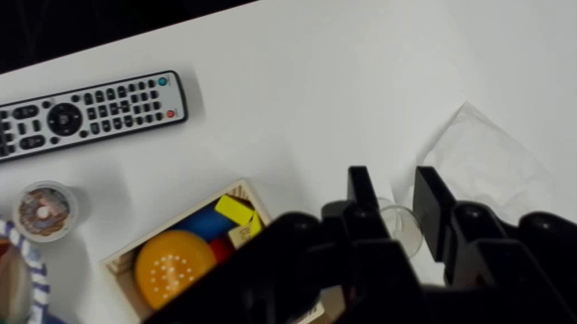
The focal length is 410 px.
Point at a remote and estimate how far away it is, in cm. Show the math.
Location: (8, 131)
Endpoints: (60, 93), (71, 145)
Size in pixels = sqrt((71 - 60)^2 + (145 - 93)^2) = 53 px
True size: about 4.9 cm
Distance = focal length * true size / size in pixels = 410 * 4.9 / 53 = 37.9 cm
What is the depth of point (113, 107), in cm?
37.8
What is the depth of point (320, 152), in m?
0.418
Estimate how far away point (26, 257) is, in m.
0.348
